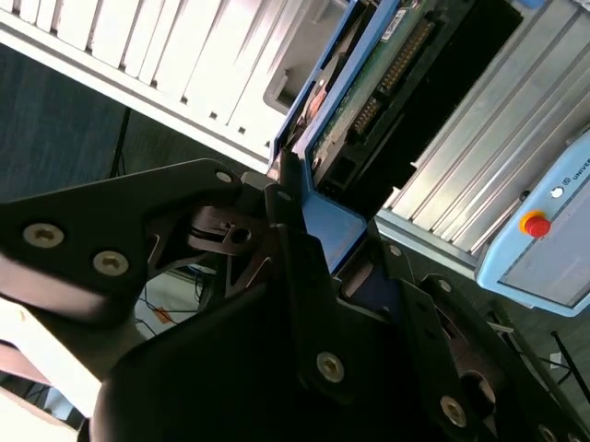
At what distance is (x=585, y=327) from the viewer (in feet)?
5.89

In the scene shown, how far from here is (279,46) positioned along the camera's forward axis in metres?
0.42

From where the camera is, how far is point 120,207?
8.1cm

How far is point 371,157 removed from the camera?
0.13m

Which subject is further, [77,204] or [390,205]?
[390,205]

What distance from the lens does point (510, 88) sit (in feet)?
1.48

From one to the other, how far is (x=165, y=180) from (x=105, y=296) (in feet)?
0.13

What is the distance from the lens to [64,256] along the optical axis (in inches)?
2.58

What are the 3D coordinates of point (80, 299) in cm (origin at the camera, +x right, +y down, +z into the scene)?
(-3.8, 1.4, 6.4)

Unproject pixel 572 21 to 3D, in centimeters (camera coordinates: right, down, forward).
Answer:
(32.2, -22.8, 41.7)

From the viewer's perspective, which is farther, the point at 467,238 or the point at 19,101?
the point at 19,101

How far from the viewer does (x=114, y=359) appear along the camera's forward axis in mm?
64

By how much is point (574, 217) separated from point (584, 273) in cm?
12.0

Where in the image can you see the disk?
(369, 102)

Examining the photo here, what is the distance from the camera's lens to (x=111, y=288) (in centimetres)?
6.4

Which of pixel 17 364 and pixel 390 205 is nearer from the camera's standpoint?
pixel 17 364

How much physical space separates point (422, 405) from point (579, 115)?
0.56 meters
